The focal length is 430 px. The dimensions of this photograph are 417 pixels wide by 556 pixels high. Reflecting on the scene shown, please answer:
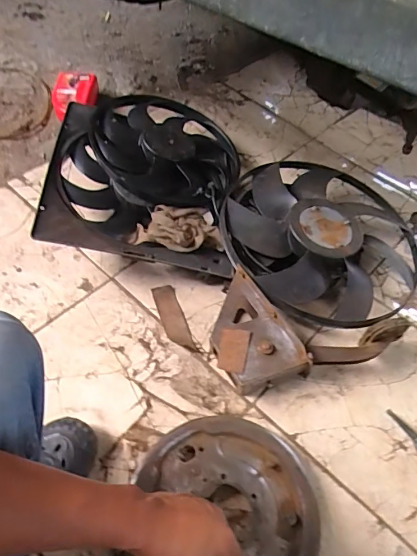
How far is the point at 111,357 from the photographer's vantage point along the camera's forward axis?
82.3cm

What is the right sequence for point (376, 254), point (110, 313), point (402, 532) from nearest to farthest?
1. point (402, 532)
2. point (110, 313)
3. point (376, 254)

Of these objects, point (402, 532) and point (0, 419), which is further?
point (402, 532)

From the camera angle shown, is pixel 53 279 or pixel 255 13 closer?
pixel 255 13

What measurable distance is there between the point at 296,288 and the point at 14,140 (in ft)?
2.60

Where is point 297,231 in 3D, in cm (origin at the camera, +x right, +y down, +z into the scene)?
(19.2, -10.1, 92.2)

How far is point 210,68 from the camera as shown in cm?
135.5

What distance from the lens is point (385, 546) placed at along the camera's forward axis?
2.265 ft

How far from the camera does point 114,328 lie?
33.74 inches

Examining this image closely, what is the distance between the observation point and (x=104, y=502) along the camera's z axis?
353 millimetres

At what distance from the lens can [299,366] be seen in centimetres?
79.4

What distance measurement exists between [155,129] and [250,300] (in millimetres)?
506

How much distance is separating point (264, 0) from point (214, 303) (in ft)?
1.80

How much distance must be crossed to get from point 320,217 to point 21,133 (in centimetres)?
78.6

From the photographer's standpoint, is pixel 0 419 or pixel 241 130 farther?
pixel 241 130

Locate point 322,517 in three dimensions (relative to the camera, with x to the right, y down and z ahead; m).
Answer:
(0.189, 0.397, 0.711)

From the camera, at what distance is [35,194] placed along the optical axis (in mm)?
1009

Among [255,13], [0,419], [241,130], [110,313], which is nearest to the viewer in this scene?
[0,419]

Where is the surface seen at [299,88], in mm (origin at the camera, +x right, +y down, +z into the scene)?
(281, -588, 1331)

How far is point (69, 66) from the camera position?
4.055ft

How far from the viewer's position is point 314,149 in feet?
4.04

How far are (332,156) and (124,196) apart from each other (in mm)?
624

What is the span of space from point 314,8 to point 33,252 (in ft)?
2.30
